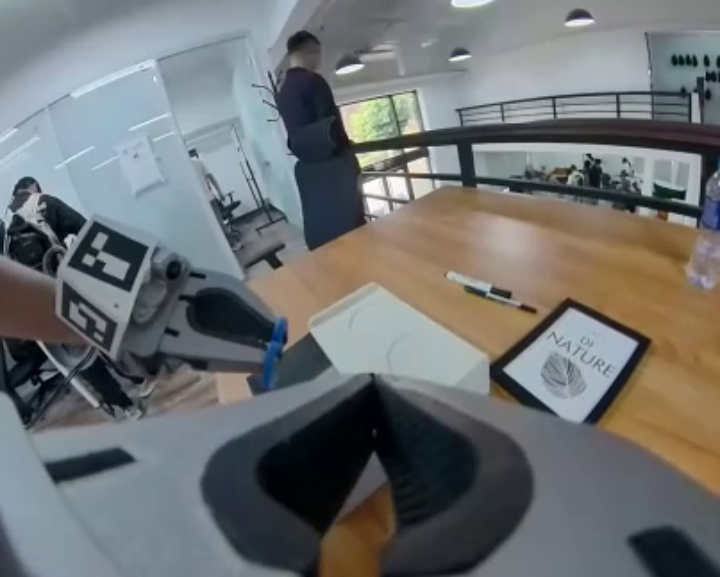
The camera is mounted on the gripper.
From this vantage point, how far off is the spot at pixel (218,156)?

That's 3.51 m.

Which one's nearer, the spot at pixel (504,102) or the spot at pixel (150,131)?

That's the spot at pixel (150,131).

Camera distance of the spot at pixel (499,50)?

The camera is 4.00 m from the spot at pixel (499,50).

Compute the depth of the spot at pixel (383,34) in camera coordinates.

I'd say 3.67 m.

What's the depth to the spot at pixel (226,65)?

The depth is 2.29 m.

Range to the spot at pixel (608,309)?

About 0.34 m.

